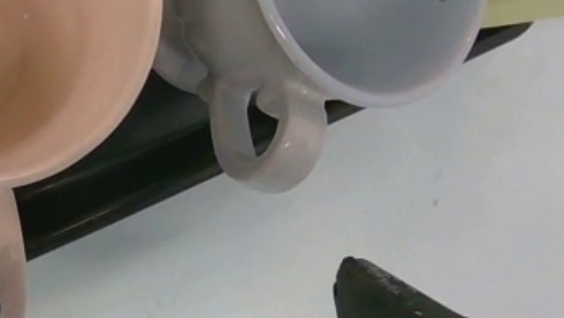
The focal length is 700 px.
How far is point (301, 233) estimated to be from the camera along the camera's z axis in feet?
0.972

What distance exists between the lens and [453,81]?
350 millimetres

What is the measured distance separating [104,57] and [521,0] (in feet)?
0.497

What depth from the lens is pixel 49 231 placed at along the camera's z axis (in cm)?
21.0

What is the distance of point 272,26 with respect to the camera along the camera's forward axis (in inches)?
6.74

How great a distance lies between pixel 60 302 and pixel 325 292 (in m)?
0.118

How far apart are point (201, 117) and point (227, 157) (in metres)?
0.061

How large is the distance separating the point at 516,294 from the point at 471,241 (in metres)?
0.045

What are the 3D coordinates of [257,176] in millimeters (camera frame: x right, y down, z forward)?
(-7, 5, 189)

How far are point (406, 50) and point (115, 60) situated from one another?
3.65 inches

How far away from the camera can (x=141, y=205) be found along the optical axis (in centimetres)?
22.8

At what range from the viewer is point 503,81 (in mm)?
372

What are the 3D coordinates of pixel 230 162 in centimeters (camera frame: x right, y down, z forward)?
(-1.6, 0.1, 20.5)

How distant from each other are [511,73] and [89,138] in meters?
0.275

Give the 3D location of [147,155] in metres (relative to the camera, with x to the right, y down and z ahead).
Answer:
(-0.049, -0.001, 0.250)

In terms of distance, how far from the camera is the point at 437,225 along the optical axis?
0.344m

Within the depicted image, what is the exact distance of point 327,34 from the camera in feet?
0.802

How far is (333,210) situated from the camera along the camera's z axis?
0.307 m
